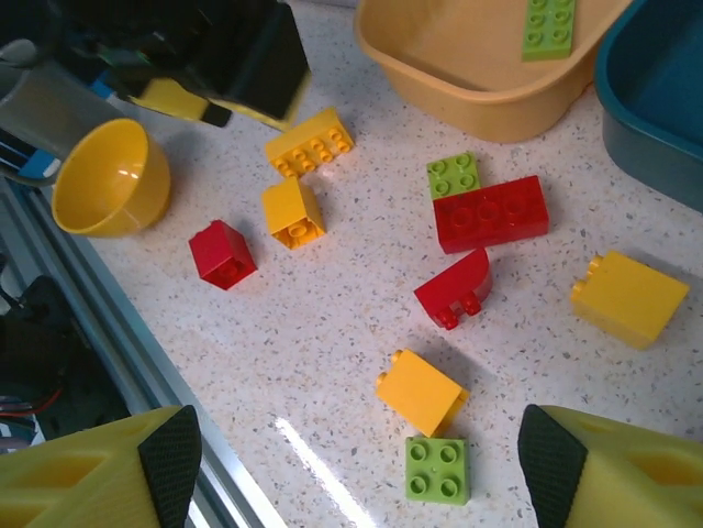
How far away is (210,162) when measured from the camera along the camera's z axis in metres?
0.405

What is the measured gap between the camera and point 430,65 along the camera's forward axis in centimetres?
33.9

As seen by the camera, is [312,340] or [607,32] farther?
[312,340]

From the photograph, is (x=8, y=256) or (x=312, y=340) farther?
(x=8, y=256)

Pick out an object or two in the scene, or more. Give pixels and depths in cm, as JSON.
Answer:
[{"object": "green square", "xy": [437, 470], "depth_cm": 22.6}, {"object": "yellow brick", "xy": [423, 391], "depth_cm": 23.0}]

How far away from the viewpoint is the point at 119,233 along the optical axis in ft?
1.214

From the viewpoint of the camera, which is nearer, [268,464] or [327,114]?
[268,464]

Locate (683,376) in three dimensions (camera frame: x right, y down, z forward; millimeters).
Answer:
(167, 55, 215)

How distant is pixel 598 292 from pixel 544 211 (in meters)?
0.056

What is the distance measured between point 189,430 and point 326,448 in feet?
0.659

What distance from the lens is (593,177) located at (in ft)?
0.868

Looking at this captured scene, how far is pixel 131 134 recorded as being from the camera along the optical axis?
0.387 metres

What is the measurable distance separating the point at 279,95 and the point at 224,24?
1.64 inches

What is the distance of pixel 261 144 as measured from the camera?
1.266 feet

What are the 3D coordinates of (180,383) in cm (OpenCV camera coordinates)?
(-13.5, 9.0, 33.6)

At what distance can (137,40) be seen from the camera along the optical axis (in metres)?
0.184

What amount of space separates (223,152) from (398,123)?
17.1 centimetres

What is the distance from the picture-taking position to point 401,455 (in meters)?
0.253
